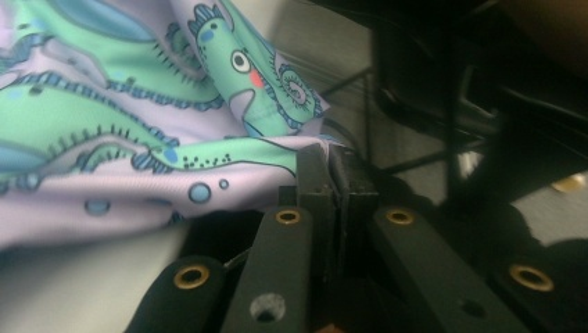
1. How far off is the spot at pixel column 258, row 120 from whoever took this picture?
15 centimetres
2. How far off is the spot at pixel column 291, row 200 from whoever took this picture?
9 centimetres
3. How far off is the spot at pixel column 352, row 175 from whoever took this picture?
9 centimetres
4. How far off is the spot at pixel column 71, row 147 from whoever took this picture?
11 centimetres
5. How far off is the spot at pixel column 244, row 93 from whoever took this picture?
15 centimetres
6. How far off is the spot at pixel column 282, row 229 from whoever took this picture?
7 centimetres
